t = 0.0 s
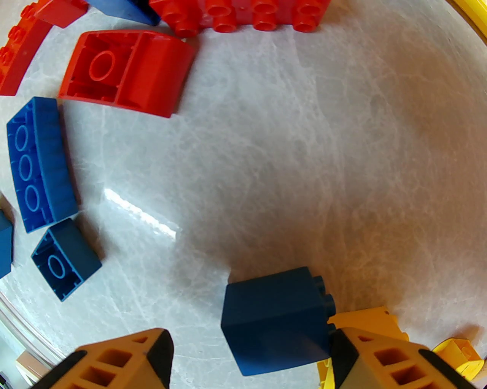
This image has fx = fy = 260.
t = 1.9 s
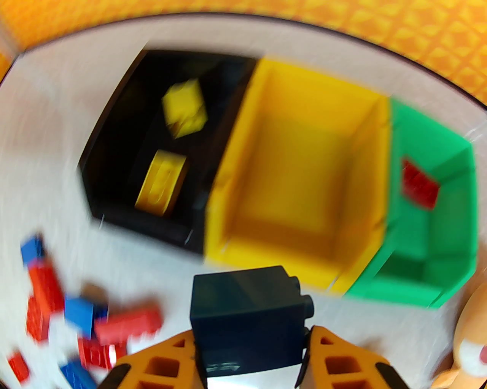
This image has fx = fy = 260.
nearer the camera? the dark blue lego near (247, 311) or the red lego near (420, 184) The dark blue lego
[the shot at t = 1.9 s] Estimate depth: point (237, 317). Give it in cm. 6.9 cm
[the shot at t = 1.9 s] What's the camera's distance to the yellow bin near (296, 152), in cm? 25.3 cm
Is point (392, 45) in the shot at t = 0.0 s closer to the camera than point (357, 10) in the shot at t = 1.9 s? Yes
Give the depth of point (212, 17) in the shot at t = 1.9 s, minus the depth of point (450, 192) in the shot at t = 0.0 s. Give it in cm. 21.3 cm
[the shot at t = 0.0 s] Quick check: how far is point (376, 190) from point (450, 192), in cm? 4.9 cm
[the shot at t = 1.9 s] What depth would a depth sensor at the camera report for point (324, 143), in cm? 25.6 cm
